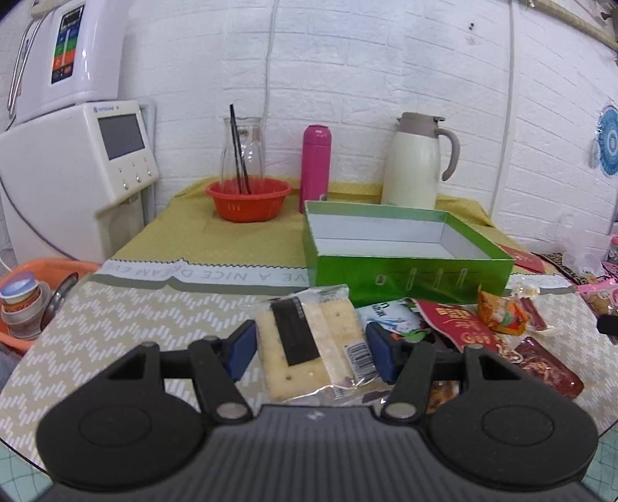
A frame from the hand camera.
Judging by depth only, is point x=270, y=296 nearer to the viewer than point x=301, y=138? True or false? true
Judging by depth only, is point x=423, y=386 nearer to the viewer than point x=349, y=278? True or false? true
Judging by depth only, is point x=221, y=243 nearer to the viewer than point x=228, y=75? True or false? true
